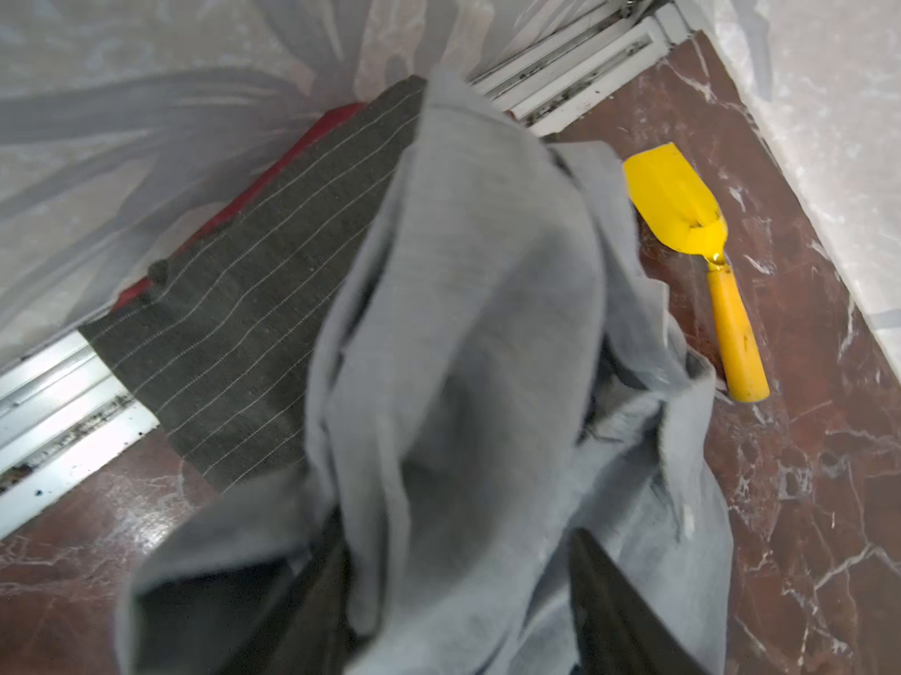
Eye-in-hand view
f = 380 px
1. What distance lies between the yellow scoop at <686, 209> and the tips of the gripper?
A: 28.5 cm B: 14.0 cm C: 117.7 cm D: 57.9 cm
A
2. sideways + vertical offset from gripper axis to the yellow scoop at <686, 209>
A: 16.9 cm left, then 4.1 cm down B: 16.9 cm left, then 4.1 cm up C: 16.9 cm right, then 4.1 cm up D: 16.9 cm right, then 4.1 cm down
C
